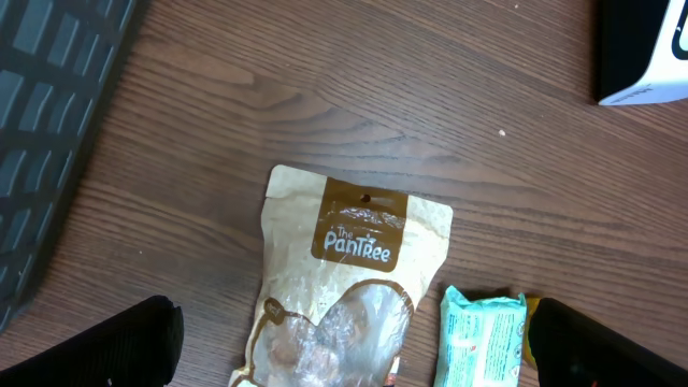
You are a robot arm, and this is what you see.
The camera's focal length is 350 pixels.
The left/right gap between the gripper fingers and the packet at x=484, y=324 measures 11.6 centimetres to the right.
The lateral move that lines the hand up with the Pantree pouch at x=357, y=238 is 1.0 centimetres to the right.
To be level with the packet at x=484, y=324, the gripper must still advance 14.2 centimetres.
